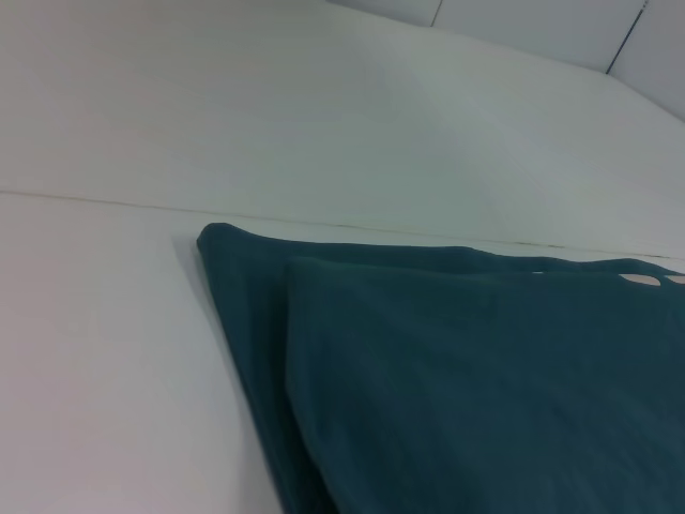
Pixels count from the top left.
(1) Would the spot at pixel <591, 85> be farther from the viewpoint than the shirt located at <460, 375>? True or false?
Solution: True.
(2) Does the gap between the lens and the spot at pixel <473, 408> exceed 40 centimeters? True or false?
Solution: False.
